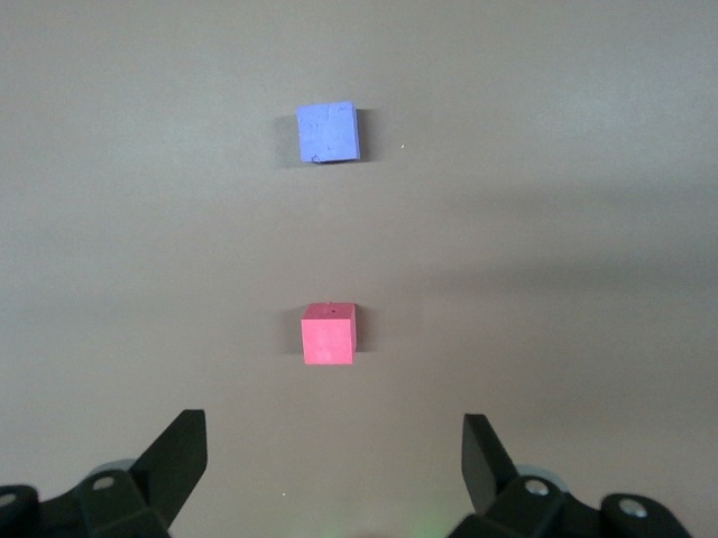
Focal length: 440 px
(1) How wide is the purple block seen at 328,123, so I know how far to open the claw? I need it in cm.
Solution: 6.2 cm
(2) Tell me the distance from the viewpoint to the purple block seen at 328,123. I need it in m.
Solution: 0.464 m
